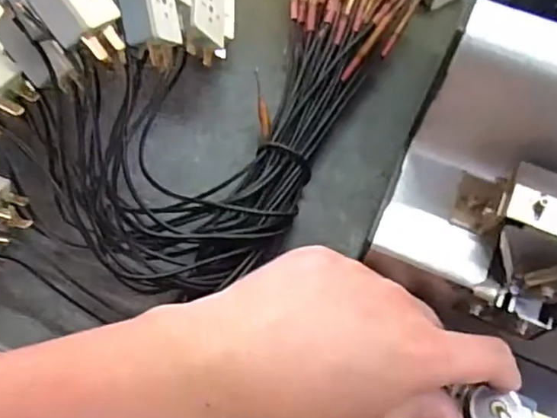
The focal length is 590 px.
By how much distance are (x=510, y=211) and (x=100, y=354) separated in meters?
0.166

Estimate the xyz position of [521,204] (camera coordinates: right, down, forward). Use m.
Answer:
(0.096, -0.002, 0.239)

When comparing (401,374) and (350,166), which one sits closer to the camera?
(401,374)

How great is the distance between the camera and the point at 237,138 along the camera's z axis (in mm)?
369

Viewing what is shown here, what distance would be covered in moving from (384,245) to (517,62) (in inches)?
3.48

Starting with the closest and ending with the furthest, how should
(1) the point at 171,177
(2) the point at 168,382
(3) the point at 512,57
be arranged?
1. (2) the point at 168,382
2. (3) the point at 512,57
3. (1) the point at 171,177

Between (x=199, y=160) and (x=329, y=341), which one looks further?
(x=199, y=160)

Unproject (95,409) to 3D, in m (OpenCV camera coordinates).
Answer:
(-0.061, 0.067, 0.192)

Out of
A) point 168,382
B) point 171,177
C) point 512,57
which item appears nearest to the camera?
point 168,382

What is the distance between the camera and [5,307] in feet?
1.068

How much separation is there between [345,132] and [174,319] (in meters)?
0.204

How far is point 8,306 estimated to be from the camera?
325mm

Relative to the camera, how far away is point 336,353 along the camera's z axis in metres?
0.212

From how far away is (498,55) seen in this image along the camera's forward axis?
21.9cm

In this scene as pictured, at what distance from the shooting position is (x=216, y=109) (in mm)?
377

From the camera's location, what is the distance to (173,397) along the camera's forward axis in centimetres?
19.4

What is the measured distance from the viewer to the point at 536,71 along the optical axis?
0.219 meters

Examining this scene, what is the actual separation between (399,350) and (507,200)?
7.6cm

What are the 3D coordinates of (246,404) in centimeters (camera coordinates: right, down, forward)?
(-1.1, 6.8, 20.1)

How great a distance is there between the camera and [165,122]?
369 millimetres

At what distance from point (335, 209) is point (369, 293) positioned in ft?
0.423

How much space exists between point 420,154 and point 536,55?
0.067 m
